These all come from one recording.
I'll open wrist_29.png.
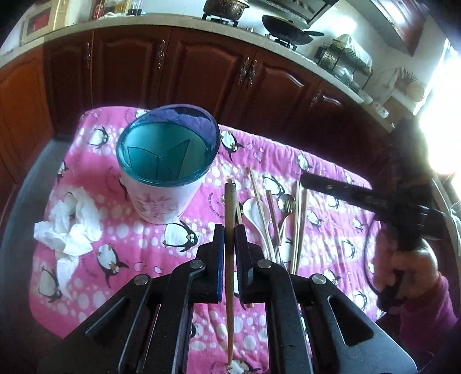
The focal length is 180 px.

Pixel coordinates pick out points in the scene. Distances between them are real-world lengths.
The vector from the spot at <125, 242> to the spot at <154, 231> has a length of 1.9 inches.
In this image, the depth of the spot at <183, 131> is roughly 9.1 inches.
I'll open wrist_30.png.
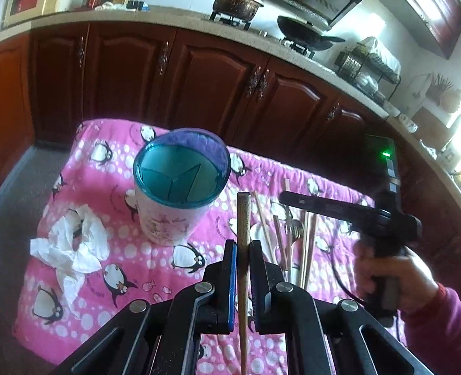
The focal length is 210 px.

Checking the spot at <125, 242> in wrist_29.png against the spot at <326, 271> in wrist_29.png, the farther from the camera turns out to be the spot at <326, 271> in wrist_29.png.
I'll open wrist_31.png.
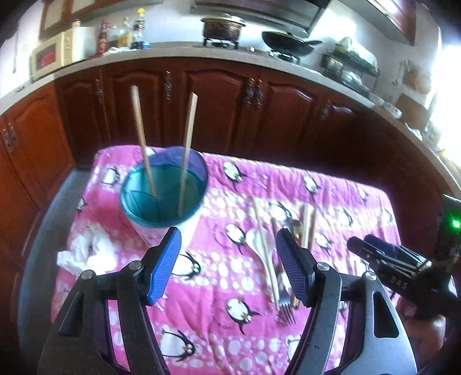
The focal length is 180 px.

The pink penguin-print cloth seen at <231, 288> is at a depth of 9.8 inches.
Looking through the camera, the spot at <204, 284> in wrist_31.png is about 9.7 inches away.
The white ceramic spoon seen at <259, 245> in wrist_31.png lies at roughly 12.2 inches from the camera.
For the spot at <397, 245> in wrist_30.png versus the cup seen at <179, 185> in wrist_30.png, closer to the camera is the spot at <397, 245> in wrist_30.png.
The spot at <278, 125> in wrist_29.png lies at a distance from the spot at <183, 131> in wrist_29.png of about 34.7 inches.
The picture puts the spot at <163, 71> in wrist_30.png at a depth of 29.9 inches.
